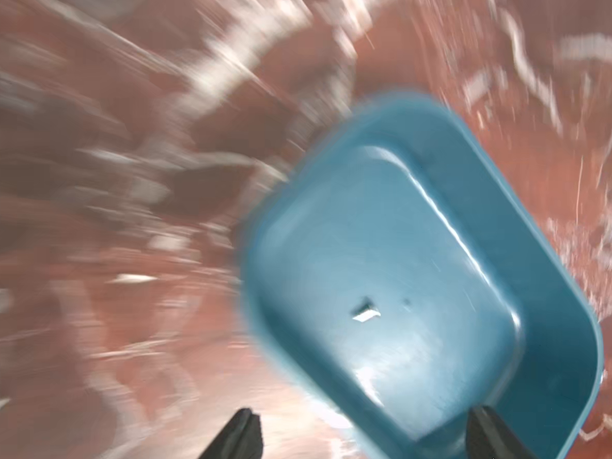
If you stretched a string from the spot at column 549, row 286 straight to the spot at column 508, row 357, how long would it be?
[A] 36.7 cm
[B] 22.0 cm
[C] 13.1 cm
[D] 7.9 cm
Answer: [D]
How much distance separates the camera from the spot at column 366, row 211?
[A] 55.2 cm
[B] 11.5 cm
[C] 25.2 cm
Answer: [C]
Which object has the greater depth, the spot at column 150, row 345 or the spot at column 459, row 322?
[A] the spot at column 459, row 322
[B] the spot at column 150, row 345
Answer: [A]
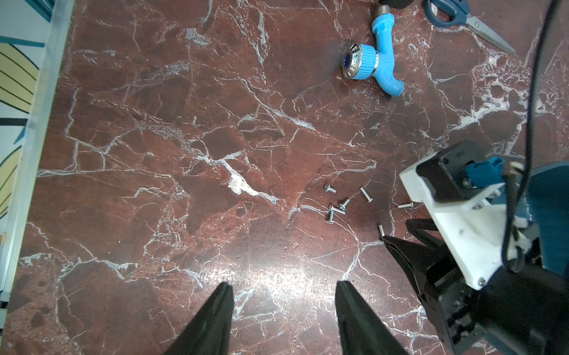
If you stretched a string from the spot at column 102, row 241 straight to the spot at column 354, row 119, how long would it be?
[A] 19.6 cm
[B] 61.1 cm
[C] 34.6 cm
[D] 107.7 cm
Answer: [C]
How much distance separates the camera from the spot at column 102, row 241?
[A] 13.7 cm
[B] 8.1 cm
[C] 23.2 cm
[D] 4.8 cm
Answer: [C]
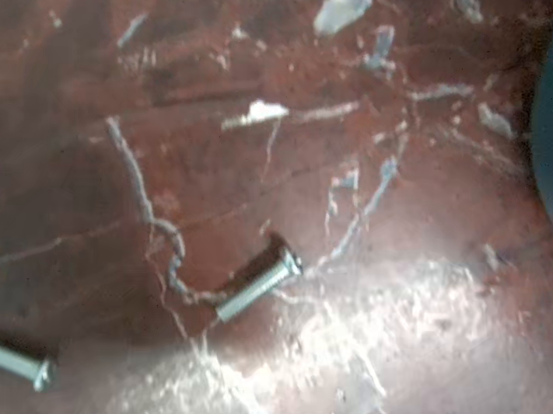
If you stretched a string from the spot at column 239, row 12 straight to the spot at column 208, row 162, how long would it be?
[A] 13.5 cm
[B] 3.1 cm
[C] 6.5 cm
Answer: [B]
How much distance separates the camera from the spot at column 208, row 162?
[A] 11.8 cm
[B] 6.8 cm
Answer: [A]
